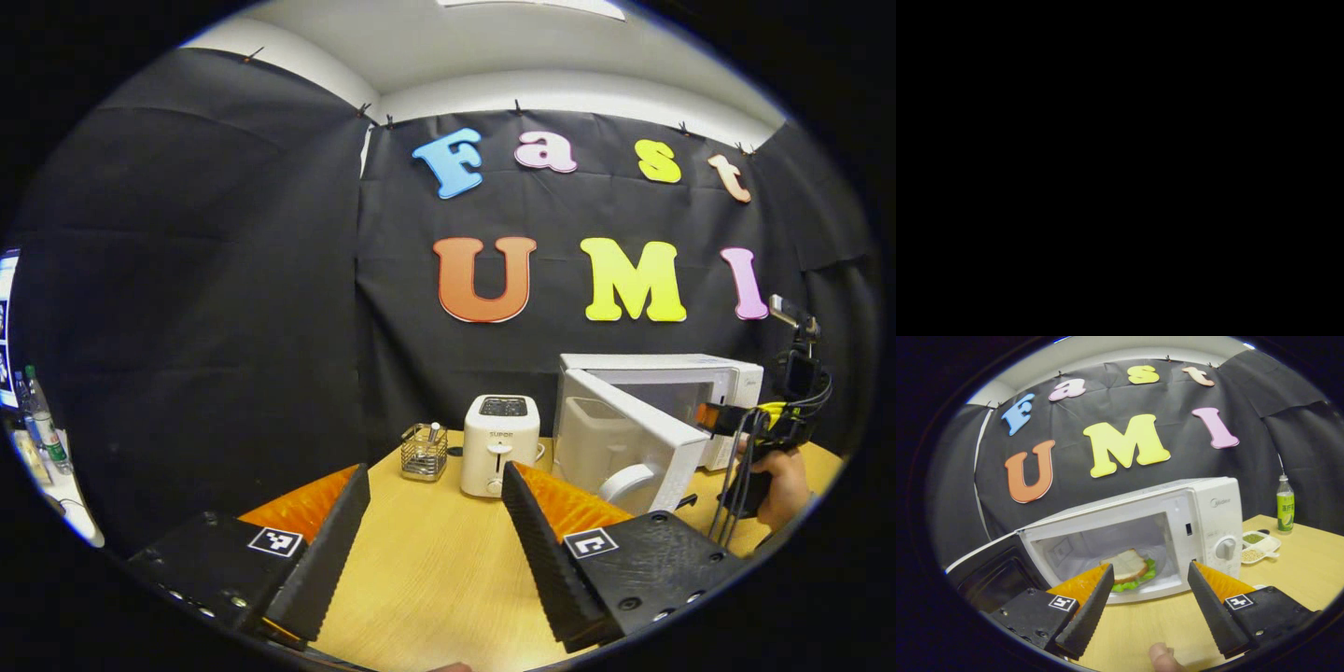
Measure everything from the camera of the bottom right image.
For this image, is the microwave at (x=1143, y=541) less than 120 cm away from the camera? yes
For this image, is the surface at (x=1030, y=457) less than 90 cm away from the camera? yes
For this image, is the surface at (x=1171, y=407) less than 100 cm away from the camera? yes
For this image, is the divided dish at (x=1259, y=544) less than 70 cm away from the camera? yes
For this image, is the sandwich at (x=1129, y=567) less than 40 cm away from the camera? yes
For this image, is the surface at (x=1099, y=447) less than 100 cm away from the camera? yes
